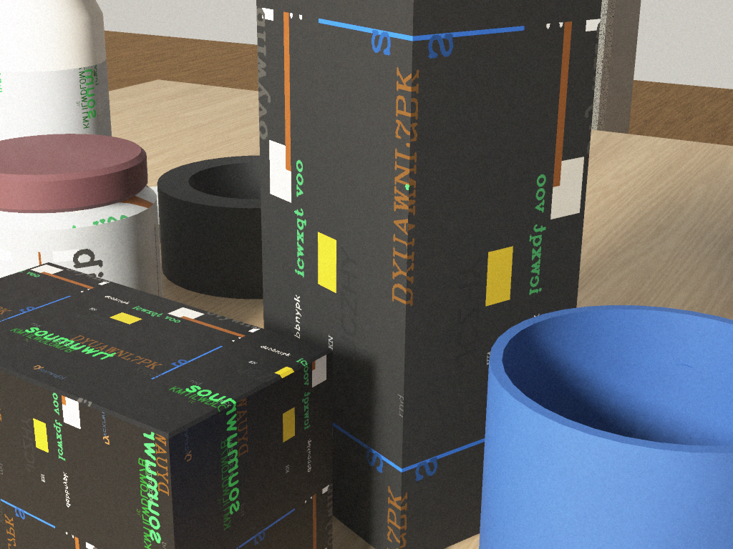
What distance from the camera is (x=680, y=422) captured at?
29.8cm

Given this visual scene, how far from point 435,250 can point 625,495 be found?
0.344ft

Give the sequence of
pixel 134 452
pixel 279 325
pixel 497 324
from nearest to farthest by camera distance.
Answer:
pixel 134 452, pixel 497 324, pixel 279 325

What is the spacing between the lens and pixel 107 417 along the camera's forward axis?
10.62 inches

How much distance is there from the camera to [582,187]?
339 mm

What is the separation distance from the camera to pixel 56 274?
0.360 metres

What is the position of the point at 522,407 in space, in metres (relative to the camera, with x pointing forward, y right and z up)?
(0.238, 0.034, -0.029)

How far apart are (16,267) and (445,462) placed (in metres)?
0.185

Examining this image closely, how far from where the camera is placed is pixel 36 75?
474 mm

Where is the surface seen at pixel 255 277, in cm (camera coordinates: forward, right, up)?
(55.0, -5.6, -0.1)

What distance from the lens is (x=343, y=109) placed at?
1.034 ft

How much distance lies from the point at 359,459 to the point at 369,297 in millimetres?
56

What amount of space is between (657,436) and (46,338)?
0.567 ft

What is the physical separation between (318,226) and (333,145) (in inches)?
1.13

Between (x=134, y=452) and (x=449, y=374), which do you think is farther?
(x=449, y=374)

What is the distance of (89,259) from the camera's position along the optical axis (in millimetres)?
419

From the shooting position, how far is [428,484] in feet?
1.103

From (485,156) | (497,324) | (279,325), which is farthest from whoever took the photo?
(279,325)

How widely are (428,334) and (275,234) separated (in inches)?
2.82

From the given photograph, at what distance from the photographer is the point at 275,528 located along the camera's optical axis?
0.990ft

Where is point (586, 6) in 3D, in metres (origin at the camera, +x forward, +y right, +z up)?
(0.318, 0.064, 0.078)

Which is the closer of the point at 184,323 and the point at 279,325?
the point at 184,323
